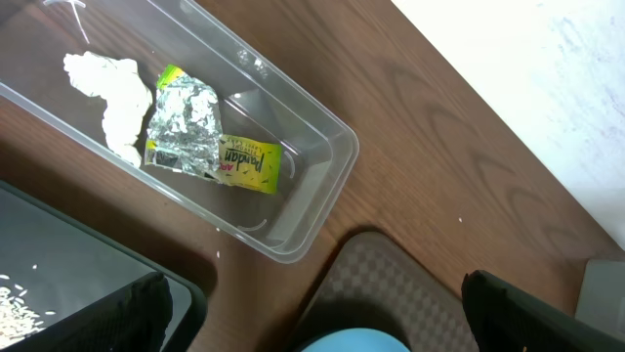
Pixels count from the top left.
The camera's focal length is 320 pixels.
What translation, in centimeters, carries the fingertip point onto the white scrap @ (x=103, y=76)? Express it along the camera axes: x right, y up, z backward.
(-18.2, 12.0, -17.6)
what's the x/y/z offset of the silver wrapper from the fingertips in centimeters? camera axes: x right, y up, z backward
(-12.1, 7.6, -20.3)
